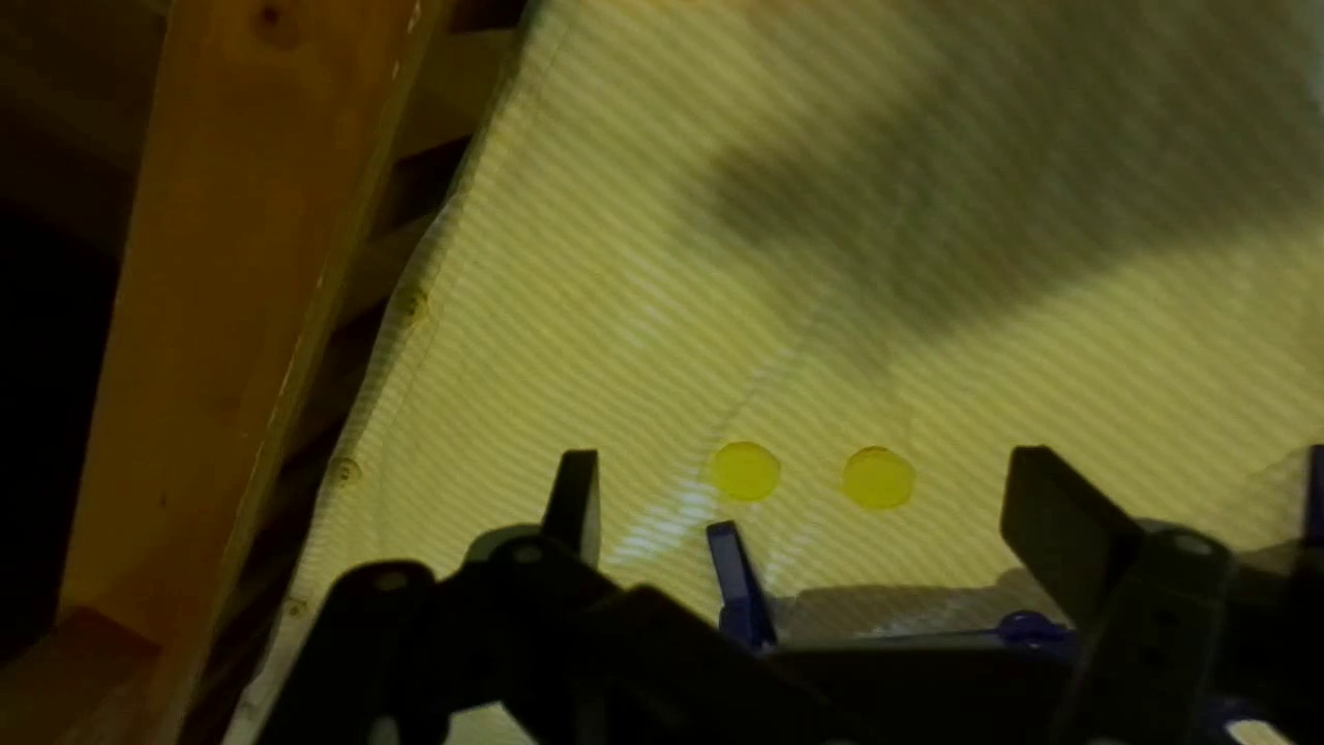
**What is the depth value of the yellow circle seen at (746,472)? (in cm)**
36.7 cm, roughly.

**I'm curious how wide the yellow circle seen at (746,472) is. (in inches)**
Probably around 1.4 in.

